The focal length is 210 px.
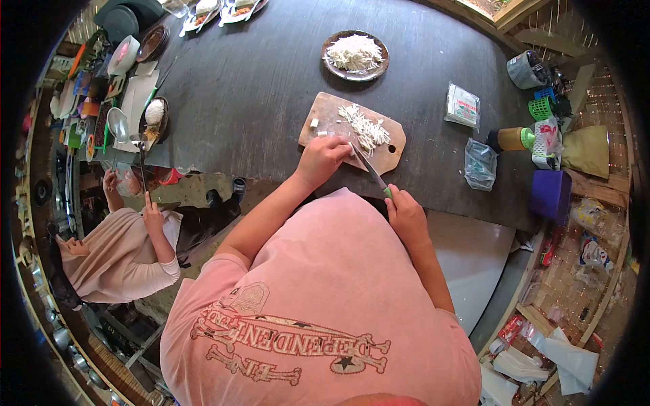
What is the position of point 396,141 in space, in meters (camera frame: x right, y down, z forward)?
(0.187, -0.191, 0.524)

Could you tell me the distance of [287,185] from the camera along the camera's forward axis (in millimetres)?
476

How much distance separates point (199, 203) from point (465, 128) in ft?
6.146

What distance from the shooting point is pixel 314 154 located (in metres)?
0.461

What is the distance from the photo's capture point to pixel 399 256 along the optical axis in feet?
1.122

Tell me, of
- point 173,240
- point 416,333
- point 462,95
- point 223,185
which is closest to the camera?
point 416,333

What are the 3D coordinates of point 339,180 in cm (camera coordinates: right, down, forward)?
(3.2, -8.4, 56.1)

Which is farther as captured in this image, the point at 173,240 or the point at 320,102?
the point at 173,240

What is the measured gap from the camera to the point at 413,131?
0.532 metres

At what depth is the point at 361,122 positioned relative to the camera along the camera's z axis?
51.0 cm

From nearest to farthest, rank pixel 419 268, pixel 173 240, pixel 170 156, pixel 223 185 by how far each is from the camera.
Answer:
pixel 419 268 < pixel 170 156 < pixel 173 240 < pixel 223 185

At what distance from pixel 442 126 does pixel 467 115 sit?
9.4 cm

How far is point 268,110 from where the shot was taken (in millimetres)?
524

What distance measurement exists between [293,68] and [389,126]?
0.325 metres

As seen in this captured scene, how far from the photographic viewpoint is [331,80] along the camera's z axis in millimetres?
504

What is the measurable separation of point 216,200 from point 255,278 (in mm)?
1551

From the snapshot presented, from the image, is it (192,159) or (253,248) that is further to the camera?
(192,159)

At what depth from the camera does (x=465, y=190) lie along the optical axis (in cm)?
56.7

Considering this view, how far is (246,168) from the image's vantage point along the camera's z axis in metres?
0.559

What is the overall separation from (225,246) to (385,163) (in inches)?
17.62

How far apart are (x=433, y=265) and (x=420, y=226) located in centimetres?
9.6

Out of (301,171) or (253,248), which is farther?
(301,171)

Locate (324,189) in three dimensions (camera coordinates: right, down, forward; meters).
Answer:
(-0.009, -0.059, 0.568)
